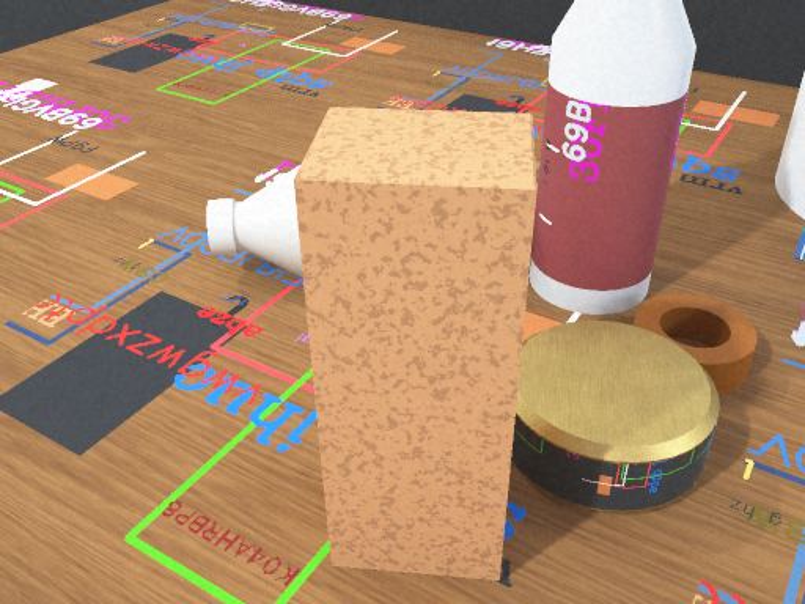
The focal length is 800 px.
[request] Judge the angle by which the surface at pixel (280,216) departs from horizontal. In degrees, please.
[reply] Roughly 57°
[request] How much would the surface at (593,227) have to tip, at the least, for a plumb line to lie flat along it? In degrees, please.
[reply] Roughly 0°
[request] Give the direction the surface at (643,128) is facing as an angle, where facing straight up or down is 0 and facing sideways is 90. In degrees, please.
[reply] Roughly 90°
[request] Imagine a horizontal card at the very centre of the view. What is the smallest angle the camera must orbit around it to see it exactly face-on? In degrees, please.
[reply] Roughly 55°
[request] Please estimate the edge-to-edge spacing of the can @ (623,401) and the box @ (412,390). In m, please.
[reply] Roughly 0.007 metres
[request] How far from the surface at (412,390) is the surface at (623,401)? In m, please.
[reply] Roughly 0.110 metres
